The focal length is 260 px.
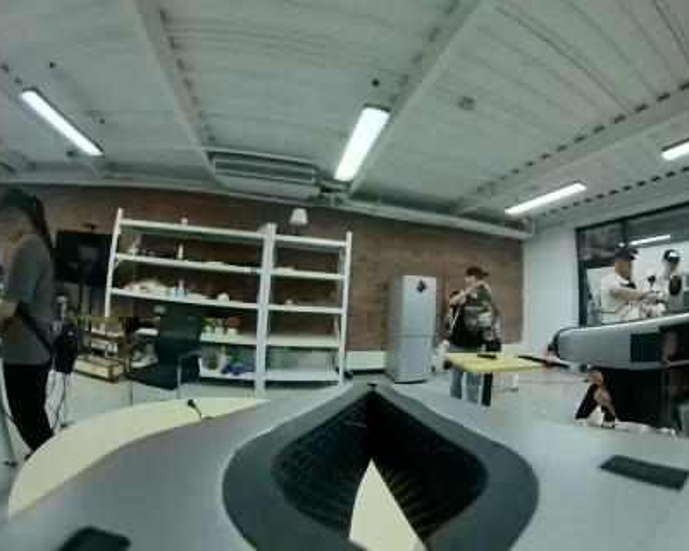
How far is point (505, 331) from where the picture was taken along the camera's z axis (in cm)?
448.0

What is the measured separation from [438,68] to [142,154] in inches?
143.60

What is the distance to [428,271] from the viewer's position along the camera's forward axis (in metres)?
4.171

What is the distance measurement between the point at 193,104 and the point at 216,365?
114.39 inches

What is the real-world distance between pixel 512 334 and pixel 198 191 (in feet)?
19.808

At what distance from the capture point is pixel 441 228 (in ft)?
14.052

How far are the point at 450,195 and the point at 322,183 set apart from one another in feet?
6.701

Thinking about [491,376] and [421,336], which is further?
[421,336]

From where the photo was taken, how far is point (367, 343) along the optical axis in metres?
3.919

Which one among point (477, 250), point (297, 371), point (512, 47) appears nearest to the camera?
point (512, 47)

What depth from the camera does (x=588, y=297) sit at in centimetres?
343.2

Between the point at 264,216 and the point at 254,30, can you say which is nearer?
the point at 254,30

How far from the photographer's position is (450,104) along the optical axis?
72.15 inches

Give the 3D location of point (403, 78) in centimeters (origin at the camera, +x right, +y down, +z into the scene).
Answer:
(42.6, -151.0, 163.6)

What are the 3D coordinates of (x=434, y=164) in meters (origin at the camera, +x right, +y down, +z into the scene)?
(1.109, -1.384, 2.924)

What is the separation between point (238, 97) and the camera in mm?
1973

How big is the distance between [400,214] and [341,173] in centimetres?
155.9

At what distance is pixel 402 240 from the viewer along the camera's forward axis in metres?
4.101

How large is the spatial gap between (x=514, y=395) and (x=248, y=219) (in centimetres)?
426.4

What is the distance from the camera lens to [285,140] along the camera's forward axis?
268.6 cm

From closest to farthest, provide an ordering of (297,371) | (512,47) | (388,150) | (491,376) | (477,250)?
(512,47)
(491,376)
(388,150)
(297,371)
(477,250)

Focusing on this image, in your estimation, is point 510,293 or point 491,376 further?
point 510,293

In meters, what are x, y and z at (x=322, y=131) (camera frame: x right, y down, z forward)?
(-0.248, -1.493, 2.481)
